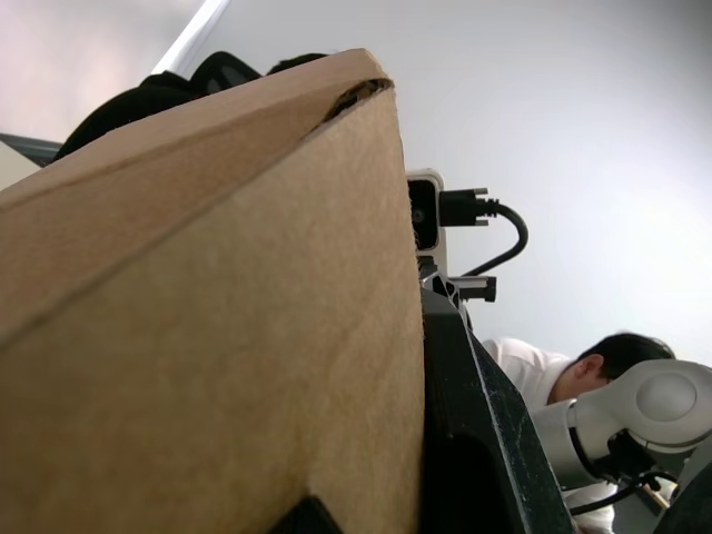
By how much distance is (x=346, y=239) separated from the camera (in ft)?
0.203

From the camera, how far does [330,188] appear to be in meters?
0.060

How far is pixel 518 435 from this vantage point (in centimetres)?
6.2

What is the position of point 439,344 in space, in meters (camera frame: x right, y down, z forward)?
(0.013, 0.012, 0.068)

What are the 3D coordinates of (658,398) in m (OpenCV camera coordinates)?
(0.201, 0.090, 0.288)

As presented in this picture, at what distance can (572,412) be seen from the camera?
1.087 ft

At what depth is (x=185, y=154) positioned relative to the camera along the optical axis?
0.065 metres

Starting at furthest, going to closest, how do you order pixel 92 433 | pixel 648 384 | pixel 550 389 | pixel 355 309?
pixel 550 389
pixel 648 384
pixel 355 309
pixel 92 433

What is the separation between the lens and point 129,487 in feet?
0.142

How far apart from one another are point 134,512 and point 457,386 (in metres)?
0.042

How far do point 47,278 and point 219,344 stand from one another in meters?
0.020

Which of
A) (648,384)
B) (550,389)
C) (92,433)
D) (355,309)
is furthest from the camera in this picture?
(550,389)

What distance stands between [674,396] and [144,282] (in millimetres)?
342

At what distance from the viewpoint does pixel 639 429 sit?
29.1cm

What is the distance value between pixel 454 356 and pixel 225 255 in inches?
1.45

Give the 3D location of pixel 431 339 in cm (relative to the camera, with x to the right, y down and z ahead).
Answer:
(1.2, 1.2, 6.9)

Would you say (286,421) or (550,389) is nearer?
(286,421)

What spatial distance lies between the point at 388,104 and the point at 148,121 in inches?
2.36

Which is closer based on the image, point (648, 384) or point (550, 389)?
point (648, 384)

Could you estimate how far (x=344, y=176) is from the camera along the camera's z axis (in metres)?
0.061

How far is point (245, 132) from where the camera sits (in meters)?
0.064

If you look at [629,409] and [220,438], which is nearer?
[220,438]

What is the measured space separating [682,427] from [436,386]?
300 millimetres
